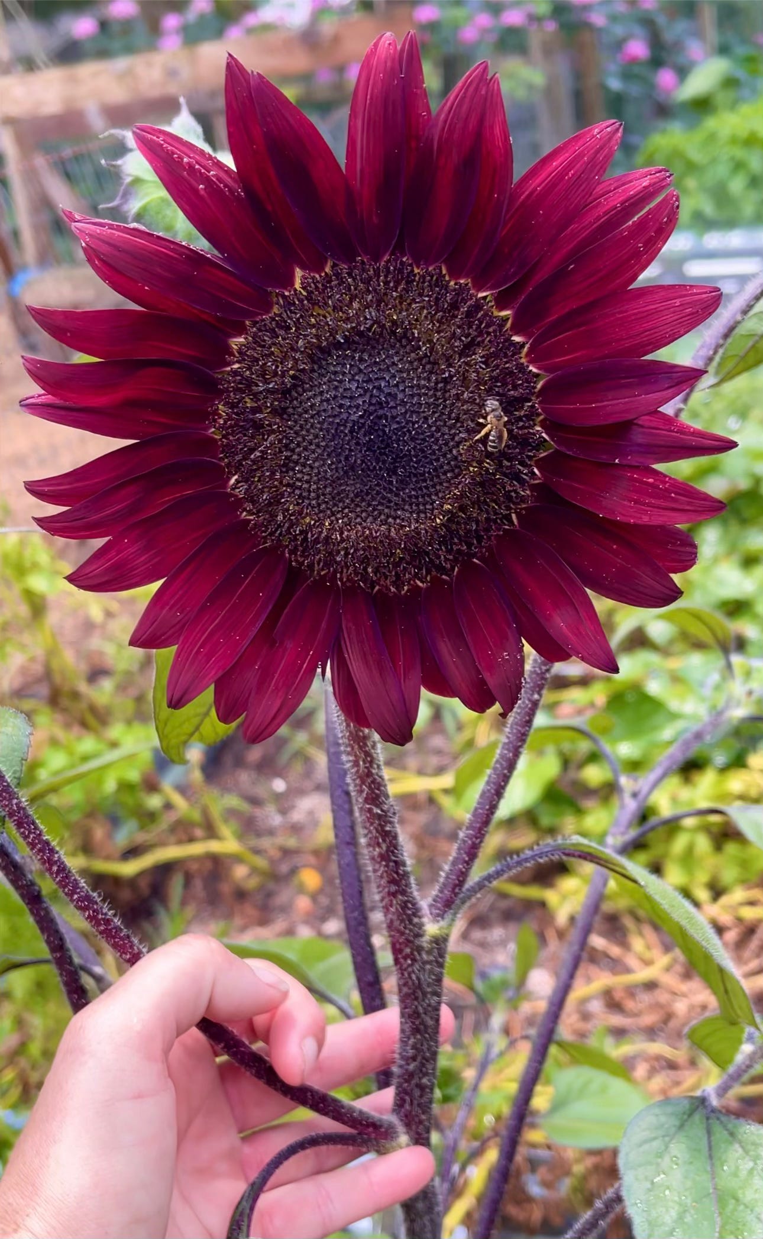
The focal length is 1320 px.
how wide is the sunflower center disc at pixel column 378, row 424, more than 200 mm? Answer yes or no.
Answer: no
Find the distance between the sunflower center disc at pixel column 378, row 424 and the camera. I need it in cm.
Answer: 31.5 cm
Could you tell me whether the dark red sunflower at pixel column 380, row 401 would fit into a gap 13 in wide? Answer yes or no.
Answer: yes
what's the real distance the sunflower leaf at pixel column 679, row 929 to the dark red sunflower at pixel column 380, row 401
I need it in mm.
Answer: 145 mm
